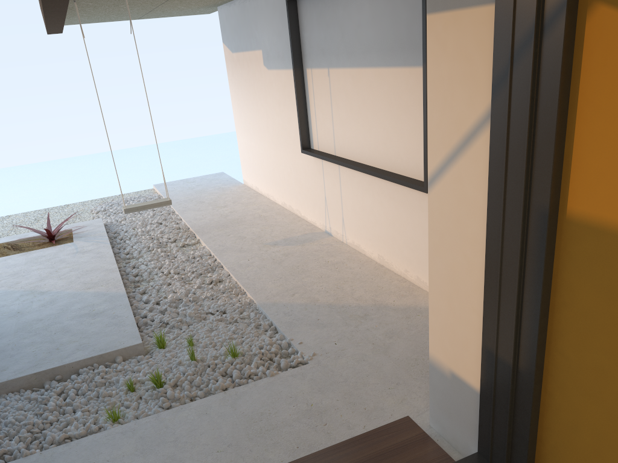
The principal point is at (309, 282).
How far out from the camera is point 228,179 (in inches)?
304

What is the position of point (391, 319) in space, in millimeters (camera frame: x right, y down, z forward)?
(528, 240, 3416)

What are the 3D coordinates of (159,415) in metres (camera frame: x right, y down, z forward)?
(-0.76, 0.69, 2.73)

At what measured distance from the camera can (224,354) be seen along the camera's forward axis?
3222mm

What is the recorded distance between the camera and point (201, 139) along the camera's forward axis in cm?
1662

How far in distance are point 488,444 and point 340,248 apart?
2866mm

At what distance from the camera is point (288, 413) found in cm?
264

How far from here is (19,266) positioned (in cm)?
489

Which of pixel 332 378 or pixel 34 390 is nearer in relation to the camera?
pixel 332 378

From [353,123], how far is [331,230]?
1198mm

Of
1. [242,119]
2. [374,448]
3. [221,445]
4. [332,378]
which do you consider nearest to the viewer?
[374,448]

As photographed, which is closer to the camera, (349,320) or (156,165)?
(349,320)

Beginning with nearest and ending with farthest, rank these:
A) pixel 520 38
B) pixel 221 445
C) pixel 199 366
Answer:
pixel 520 38 < pixel 221 445 < pixel 199 366

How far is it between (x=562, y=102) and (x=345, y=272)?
288cm

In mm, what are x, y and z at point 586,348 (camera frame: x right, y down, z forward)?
(784, 189, 1506)

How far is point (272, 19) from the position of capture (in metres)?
5.03

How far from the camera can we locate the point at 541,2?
4.32 feet

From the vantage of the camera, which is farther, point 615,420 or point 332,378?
point 332,378

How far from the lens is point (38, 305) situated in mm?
4018

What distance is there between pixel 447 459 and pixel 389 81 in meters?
2.43

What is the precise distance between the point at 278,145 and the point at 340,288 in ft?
7.93

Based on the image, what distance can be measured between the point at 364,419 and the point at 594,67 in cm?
177

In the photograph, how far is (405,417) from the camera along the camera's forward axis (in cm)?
237
